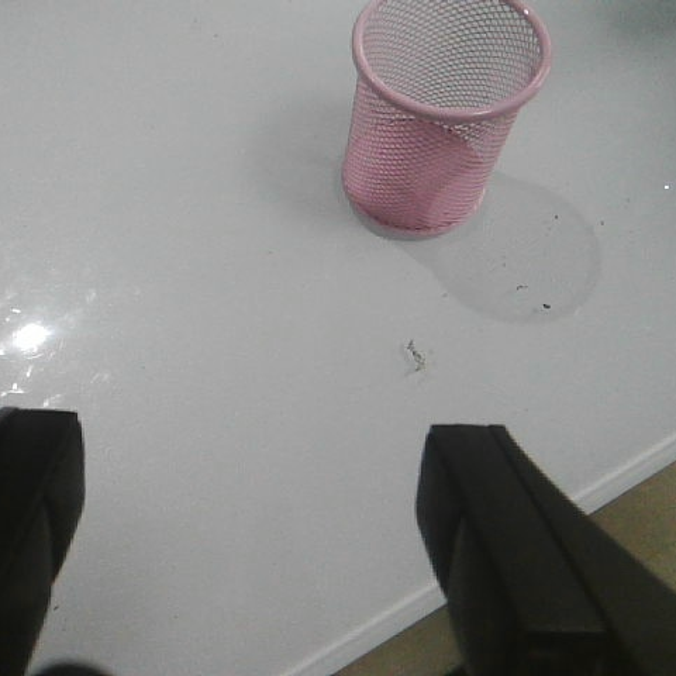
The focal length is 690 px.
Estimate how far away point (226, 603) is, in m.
0.301
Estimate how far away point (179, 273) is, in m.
0.377
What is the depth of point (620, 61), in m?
0.440
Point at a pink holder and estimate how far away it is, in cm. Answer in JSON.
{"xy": [449, 69], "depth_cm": 36.0}
